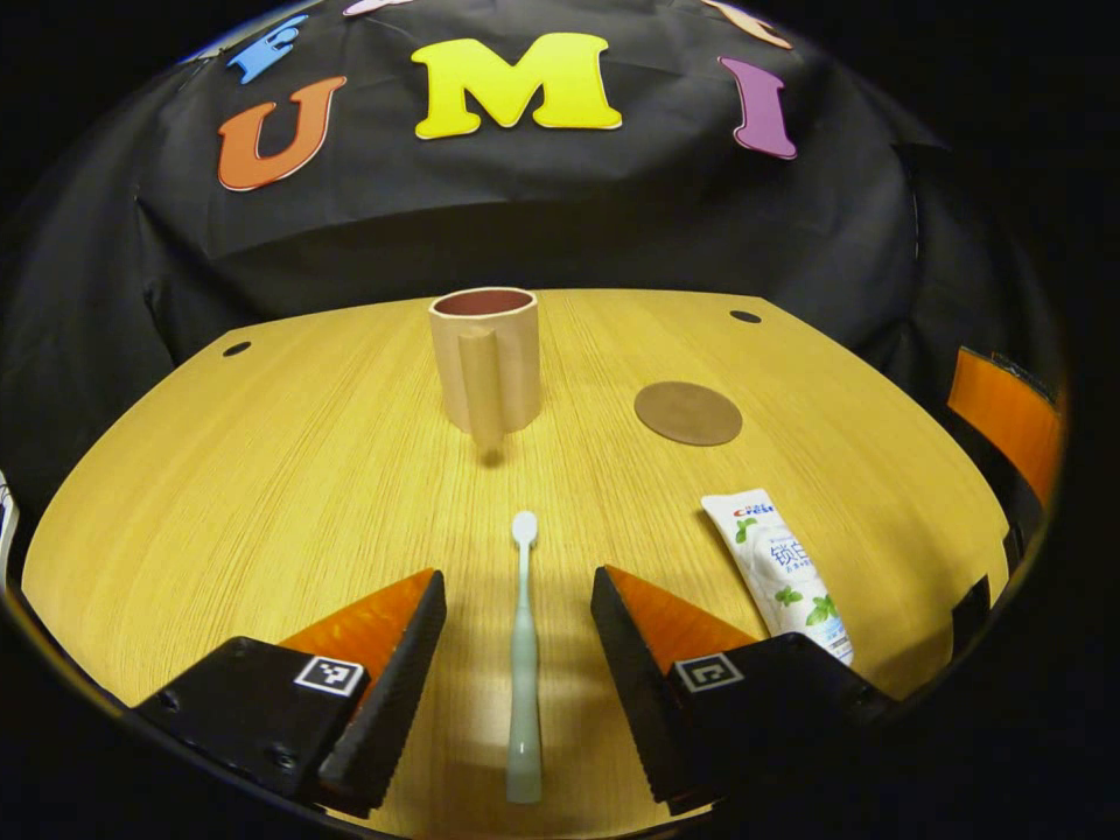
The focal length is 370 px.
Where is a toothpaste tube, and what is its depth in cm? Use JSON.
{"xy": [782, 579], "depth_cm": 12.4}
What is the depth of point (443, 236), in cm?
51.1
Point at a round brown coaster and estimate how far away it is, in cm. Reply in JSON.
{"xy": [683, 410], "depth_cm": 26.9}
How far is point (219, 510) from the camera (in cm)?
19.1
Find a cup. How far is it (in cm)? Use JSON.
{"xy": [485, 324], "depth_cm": 20.1}
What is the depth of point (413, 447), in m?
0.247
